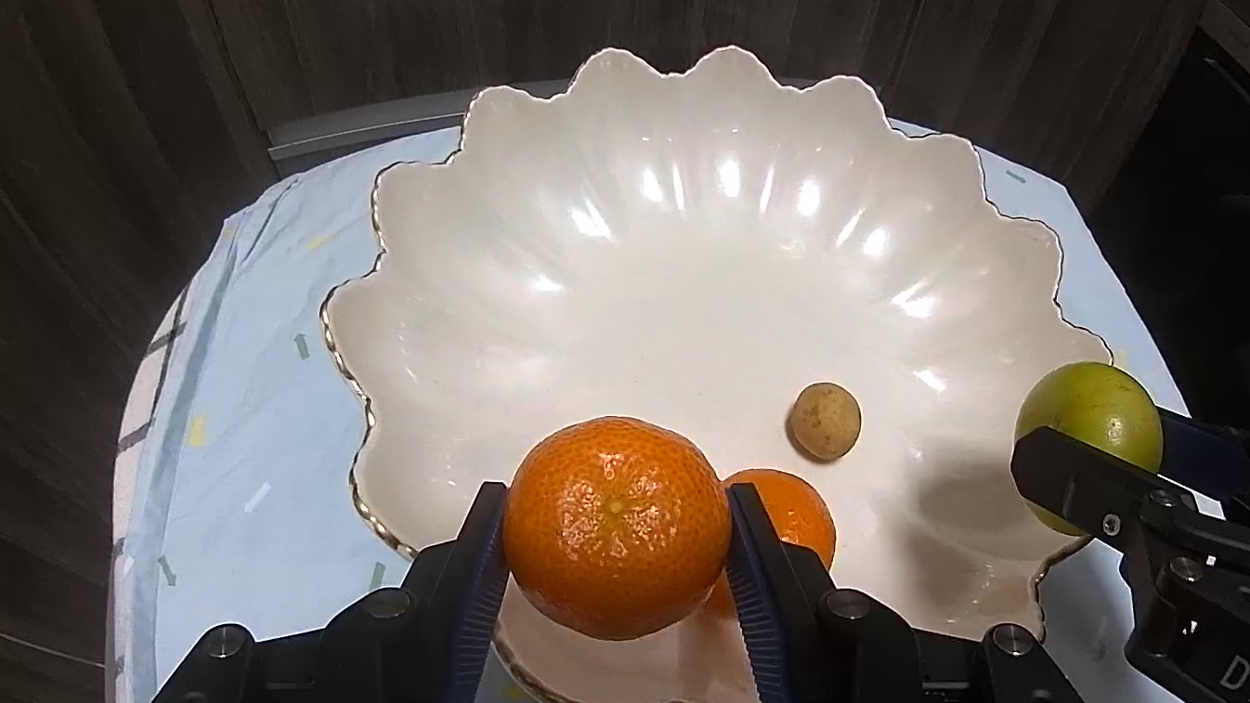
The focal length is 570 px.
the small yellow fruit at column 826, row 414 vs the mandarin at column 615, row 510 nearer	the mandarin
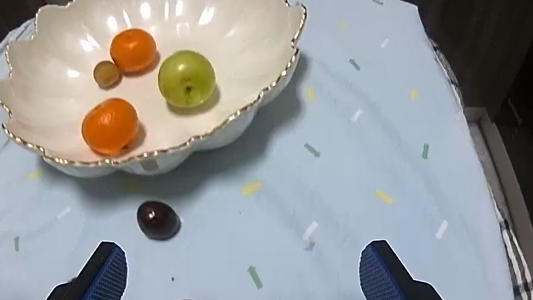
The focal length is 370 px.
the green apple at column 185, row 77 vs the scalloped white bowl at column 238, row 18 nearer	the green apple
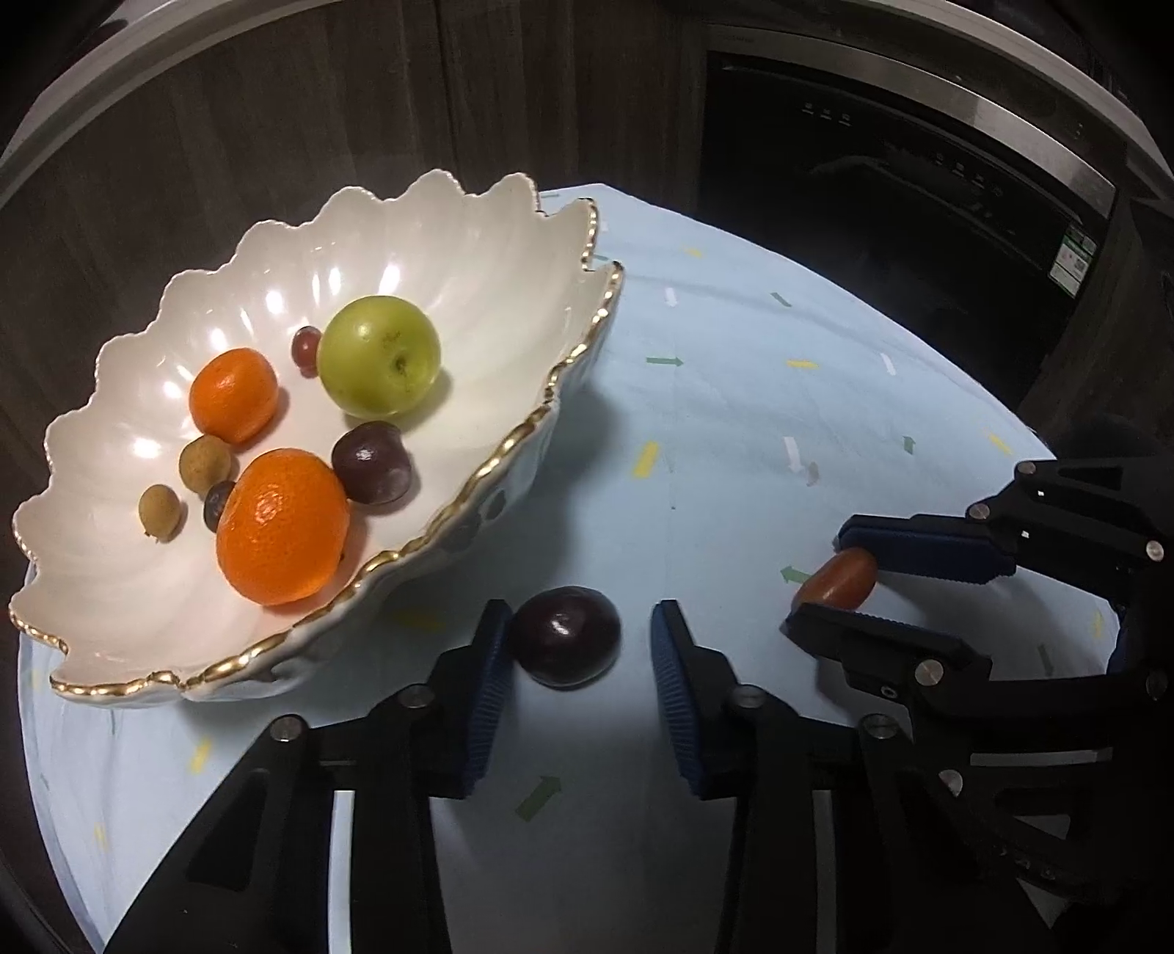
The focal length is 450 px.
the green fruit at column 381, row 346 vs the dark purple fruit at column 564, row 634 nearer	the dark purple fruit
